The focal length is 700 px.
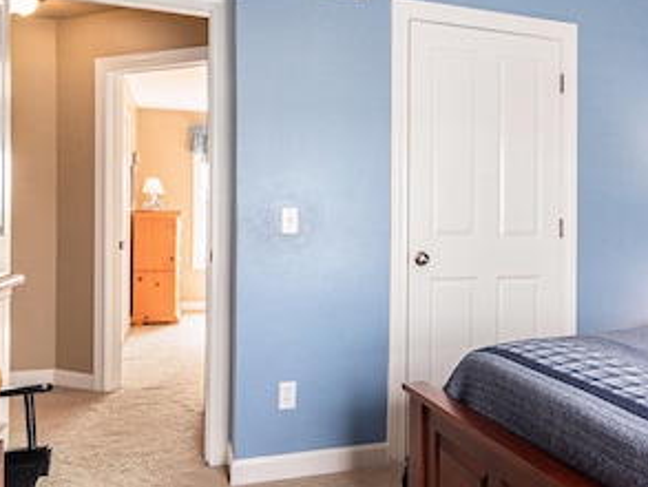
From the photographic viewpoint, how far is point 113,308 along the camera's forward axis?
15.6 feet

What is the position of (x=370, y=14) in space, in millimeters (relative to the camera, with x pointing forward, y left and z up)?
(3203, -225, 1053)

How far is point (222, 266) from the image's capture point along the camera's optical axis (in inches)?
130

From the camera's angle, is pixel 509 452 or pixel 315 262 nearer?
pixel 509 452

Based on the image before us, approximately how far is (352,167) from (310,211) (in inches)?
11.0

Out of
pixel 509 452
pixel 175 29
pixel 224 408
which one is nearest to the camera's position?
pixel 509 452

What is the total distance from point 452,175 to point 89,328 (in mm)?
2713

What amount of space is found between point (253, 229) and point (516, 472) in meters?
1.85

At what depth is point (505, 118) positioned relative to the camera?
11.1ft

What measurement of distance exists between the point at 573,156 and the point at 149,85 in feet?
16.4

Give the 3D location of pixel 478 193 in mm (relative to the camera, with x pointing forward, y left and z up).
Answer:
(3352, -768, 246)

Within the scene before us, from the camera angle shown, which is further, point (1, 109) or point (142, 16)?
point (142, 16)

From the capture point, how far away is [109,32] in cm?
470

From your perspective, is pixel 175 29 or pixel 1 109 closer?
pixel 1 109

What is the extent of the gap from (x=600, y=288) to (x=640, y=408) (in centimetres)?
236

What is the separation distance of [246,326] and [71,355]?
7.31 ft

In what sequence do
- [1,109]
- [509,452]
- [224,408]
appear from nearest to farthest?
[509,452] < [1,109] < [224,408]

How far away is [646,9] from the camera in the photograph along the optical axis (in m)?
3.55

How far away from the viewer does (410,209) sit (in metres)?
3.27

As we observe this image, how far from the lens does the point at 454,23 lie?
3294 mm

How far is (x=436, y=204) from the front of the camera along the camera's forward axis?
3303 millimetres

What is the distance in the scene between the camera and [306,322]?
3184 mm

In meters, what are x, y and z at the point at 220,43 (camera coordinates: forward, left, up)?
(3.29, 0.44, 0.91)
